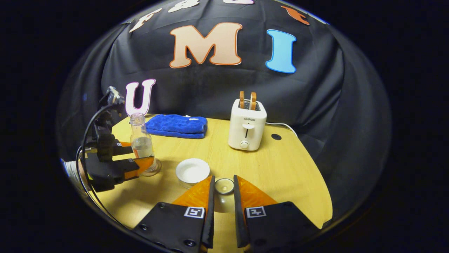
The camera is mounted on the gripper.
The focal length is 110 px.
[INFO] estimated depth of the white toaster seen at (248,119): 0.361 m
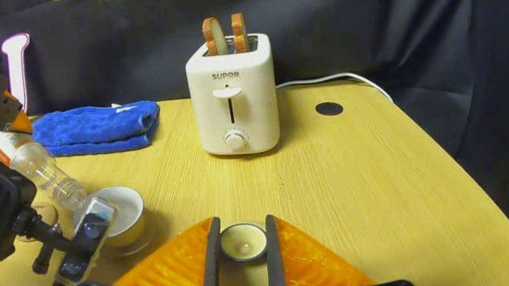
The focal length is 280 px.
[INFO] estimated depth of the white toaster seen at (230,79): 0.367 m
